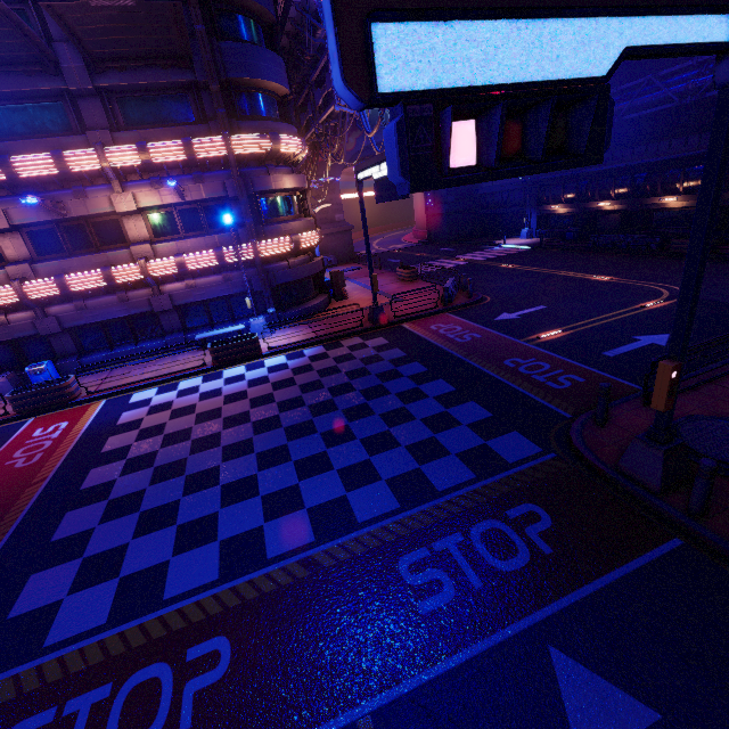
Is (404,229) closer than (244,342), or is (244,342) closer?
(244,342)

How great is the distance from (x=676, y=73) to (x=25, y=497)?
39899mm

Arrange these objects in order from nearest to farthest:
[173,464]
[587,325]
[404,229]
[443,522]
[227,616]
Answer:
[227,616]
[443,522]
[173,464]
[587,325]
[404,229]

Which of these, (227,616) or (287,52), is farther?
(287,52)

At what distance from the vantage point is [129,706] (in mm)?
4977

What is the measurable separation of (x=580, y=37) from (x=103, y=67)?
1927 centimetres

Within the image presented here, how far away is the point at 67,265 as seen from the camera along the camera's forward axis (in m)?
16.8

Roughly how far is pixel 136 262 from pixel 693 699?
71.4 ft

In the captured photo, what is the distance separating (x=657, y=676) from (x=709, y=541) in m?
2.49

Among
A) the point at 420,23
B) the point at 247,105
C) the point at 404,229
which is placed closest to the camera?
the point at 420,23

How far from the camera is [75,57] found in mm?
14594

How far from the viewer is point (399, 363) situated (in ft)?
46.4

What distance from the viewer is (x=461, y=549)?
6.42 m

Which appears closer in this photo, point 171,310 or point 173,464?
point 173,464

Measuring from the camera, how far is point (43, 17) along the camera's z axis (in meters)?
14.4

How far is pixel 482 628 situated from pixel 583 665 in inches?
49.2

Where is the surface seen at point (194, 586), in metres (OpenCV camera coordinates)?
(-3.05, 3.97, 6.54)

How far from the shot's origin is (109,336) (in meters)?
18.8

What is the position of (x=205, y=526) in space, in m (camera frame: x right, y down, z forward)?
(-3.41, 3.48, 7.81)

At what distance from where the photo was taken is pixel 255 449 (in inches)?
402

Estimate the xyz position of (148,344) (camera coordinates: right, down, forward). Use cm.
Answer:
(-1126, -104, 1902)

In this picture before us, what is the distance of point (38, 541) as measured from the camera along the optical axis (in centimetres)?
815

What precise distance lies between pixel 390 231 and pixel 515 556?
3169 inches
